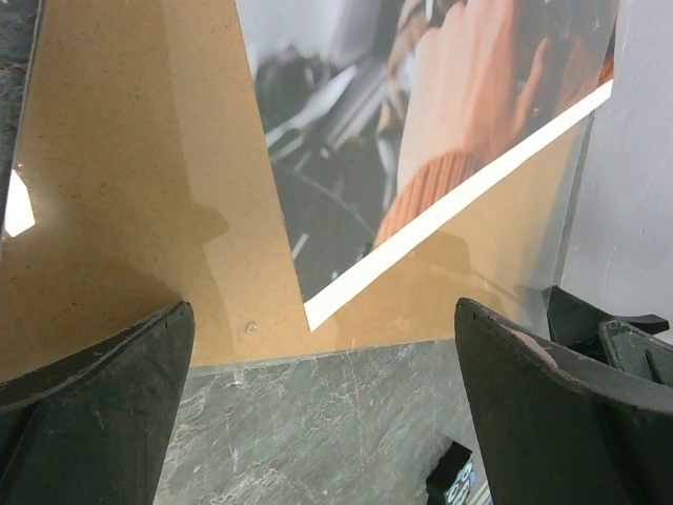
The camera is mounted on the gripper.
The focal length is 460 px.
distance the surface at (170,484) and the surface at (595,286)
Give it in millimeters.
Estimated: 532 millimeters.

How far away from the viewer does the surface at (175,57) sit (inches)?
I'd estimate 5.0 inches.

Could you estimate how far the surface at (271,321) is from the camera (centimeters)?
Its depth is about 18.8 centimeters.

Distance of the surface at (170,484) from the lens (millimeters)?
The surface at (170,484) sits about 174 millimeters away.

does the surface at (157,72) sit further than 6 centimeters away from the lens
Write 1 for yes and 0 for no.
1

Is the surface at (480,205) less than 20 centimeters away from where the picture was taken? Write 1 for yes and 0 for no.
0

